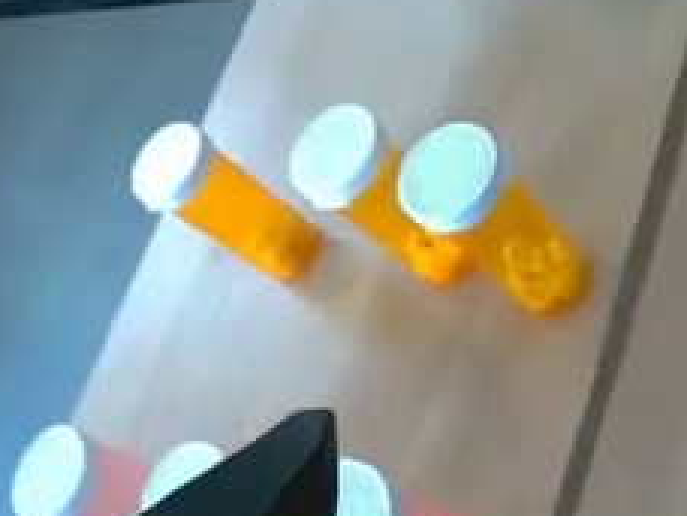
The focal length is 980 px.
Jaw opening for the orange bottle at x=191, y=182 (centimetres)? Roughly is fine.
About 2 centimetres.
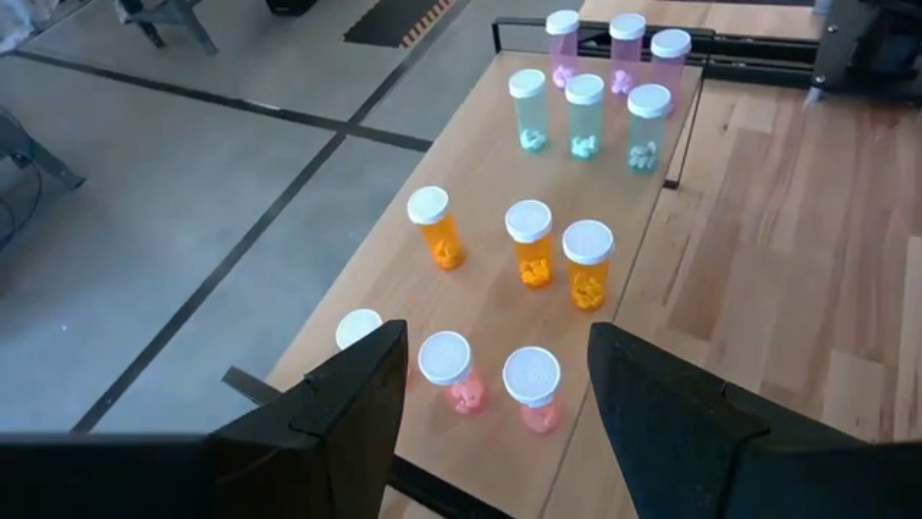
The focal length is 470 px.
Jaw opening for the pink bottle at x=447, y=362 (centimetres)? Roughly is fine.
About 2 centimetres.
